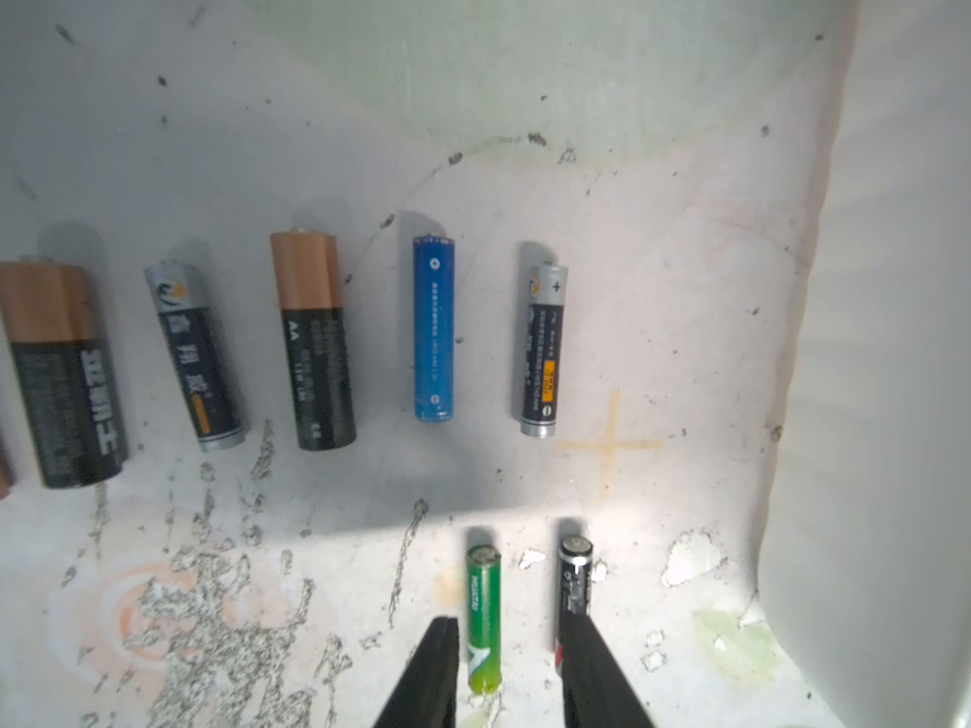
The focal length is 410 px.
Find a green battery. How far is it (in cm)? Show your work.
Position in the image: (483, 559)
Opposite edges: (483, 545), (483, 694)
Apparent span = 694 - 545 = 149 px
True span ≈ 4.4 cm
Depth = focal length * true span / apparent span = 410 * 4.4 / 149 = 12.1 cm
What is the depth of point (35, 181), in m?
0.09
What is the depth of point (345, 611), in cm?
12.4
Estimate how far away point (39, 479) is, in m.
0.11
